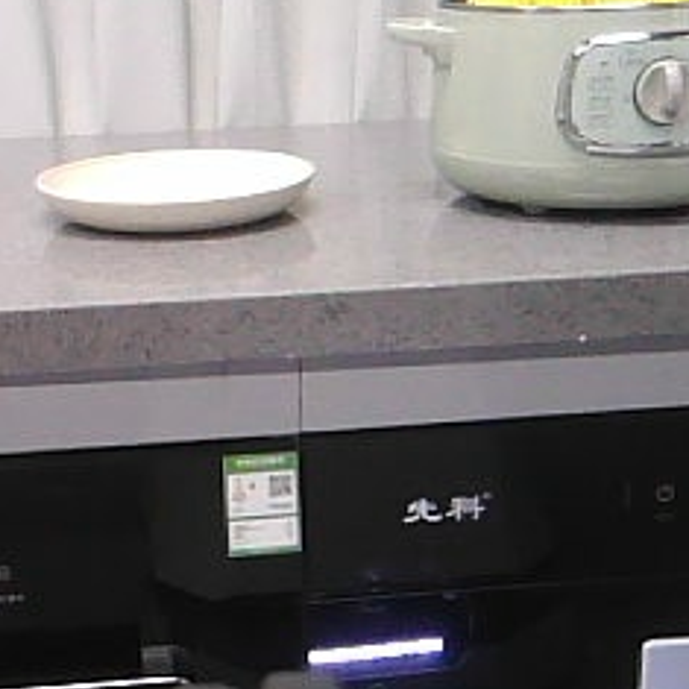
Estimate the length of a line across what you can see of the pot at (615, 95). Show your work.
True size ≈ 12.3 cm
Edges: (612, 6), (620, 205)
Size in pixels = sqrt((620 - 612)^2 + (205 - 6)^2) = 199 px
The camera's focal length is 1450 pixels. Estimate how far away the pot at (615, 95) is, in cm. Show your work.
Distance from the camera = focal length * true size / size in pixels = 1450 * 12.3 / 199 = 89.6 cm
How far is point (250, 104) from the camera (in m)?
1.416
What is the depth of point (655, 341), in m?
0.854
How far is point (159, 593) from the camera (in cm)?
88.8
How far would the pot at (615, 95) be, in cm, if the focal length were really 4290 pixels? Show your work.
Distance from the camera = focal length * true size / size in pixels = 4290 * 12.3 / 199 = 265.2 cm
